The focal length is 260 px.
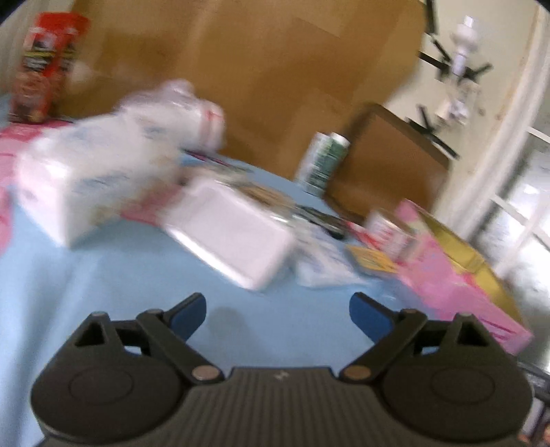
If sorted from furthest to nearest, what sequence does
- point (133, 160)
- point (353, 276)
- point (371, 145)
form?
point (371, 145) → point (353, 276) → point (133, 160)

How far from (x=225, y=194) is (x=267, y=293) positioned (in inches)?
3.65

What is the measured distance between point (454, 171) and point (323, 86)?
46.4 cm

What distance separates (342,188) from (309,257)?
0.350 meters

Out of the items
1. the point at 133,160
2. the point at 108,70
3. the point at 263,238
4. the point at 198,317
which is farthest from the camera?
the point at 108,70

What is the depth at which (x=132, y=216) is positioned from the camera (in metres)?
0.191

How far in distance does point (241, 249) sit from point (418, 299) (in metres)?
0.252

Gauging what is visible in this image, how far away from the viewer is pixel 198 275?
177 millimetres

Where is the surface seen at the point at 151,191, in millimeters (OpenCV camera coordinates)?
(-117, -41, 206)

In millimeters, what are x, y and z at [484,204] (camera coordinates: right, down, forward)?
(617, -99, 597)

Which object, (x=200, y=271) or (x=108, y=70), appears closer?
(x=200, y=271)

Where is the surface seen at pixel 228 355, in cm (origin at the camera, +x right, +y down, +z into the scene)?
(-3.1, 6.9, 13.6)

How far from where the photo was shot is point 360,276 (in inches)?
11.20

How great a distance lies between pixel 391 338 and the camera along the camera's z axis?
0.245ft

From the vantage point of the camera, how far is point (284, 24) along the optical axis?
348mm

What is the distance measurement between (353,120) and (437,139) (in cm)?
25.5

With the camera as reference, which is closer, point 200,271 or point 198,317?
point 198,317

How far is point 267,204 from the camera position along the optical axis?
26.8 cm

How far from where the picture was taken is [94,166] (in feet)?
0.414

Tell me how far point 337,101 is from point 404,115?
0.174 meters

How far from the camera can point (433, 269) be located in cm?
30.8

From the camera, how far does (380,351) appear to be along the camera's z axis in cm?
6.8
